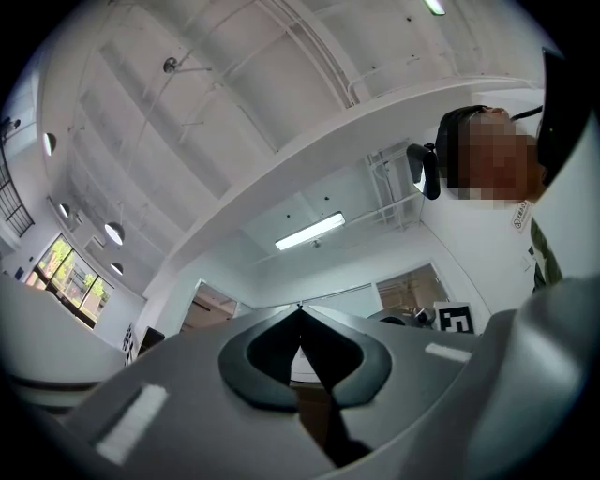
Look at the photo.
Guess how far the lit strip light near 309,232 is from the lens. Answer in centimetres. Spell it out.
two hundred seventeen centimetres
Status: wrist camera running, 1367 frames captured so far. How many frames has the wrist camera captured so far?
The wrist camera has captured 1367 frames so far.
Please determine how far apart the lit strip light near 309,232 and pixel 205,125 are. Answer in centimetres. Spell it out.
two hundred forty centimetres
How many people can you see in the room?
I can see one person, over on the right.
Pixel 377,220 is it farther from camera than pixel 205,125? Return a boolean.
true
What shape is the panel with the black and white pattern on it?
Roughly square
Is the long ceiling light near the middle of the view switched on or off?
Switched on
